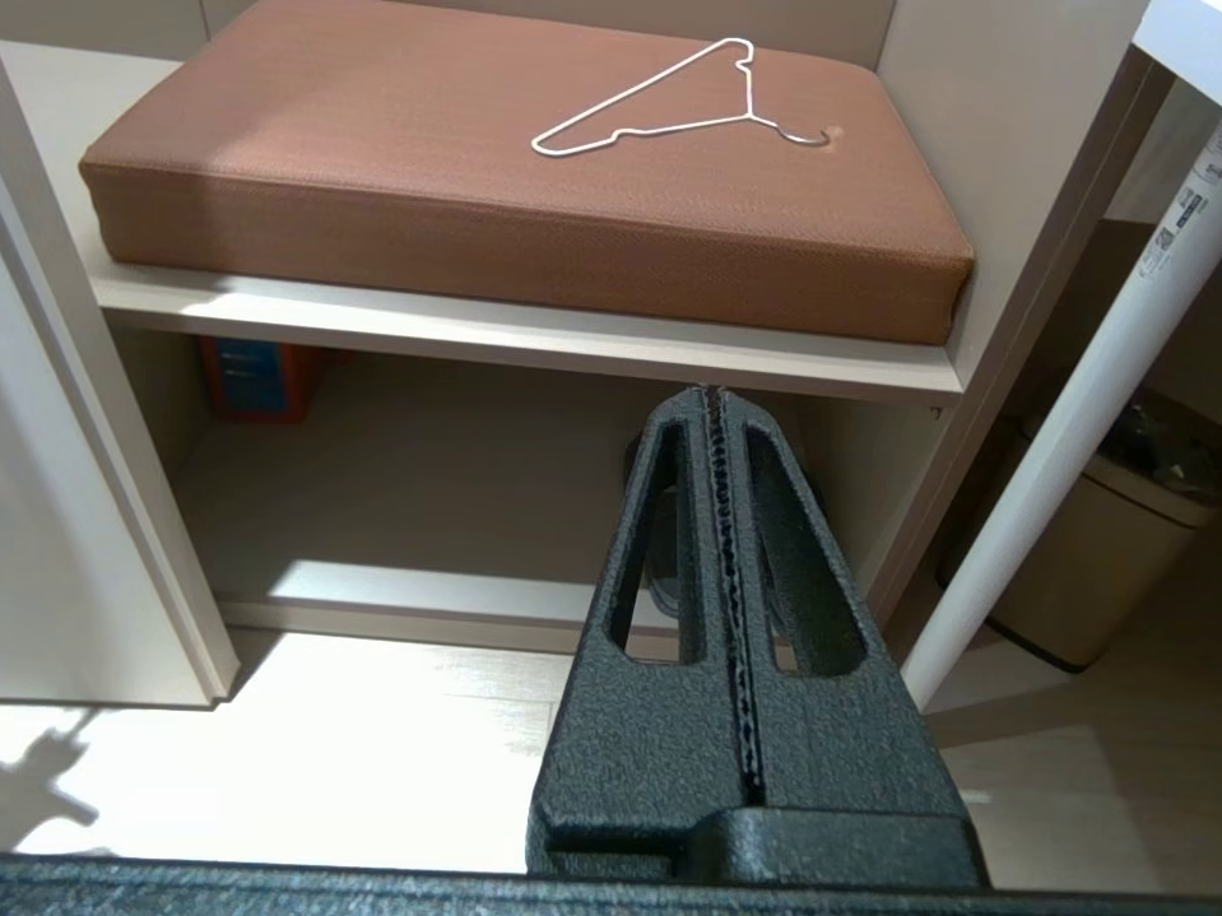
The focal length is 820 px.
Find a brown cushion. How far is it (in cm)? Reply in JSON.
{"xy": [323, 157], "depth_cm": 61.3}
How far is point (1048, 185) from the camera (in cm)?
53.9
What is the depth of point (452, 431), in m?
1.049
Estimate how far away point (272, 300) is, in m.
0.631
